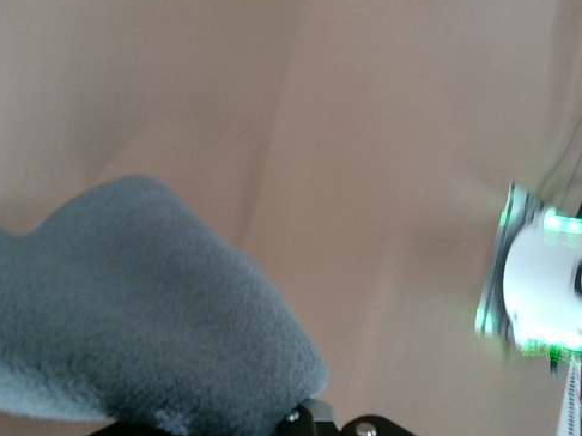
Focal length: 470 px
pixel [459, 304] vs the towel at [114, 306] farther ... pixel [459, 304]
pixel [492, 146]/pixel [229, 72] farther from lens ... pixel [492, 146]
